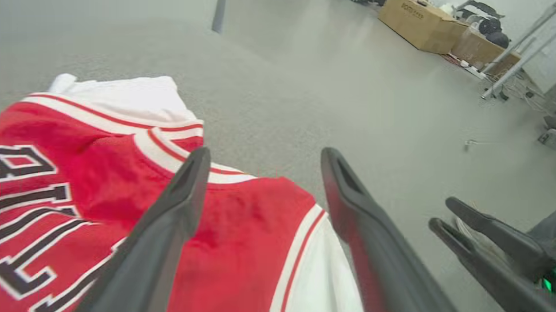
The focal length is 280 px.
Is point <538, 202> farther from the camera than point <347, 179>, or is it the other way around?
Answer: point <538, 202>
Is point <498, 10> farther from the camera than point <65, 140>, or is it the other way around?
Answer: point <498, 10>
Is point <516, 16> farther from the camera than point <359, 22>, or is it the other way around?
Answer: point <516, 16>
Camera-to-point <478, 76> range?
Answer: 229 cm
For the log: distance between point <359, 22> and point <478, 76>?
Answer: 105 cm
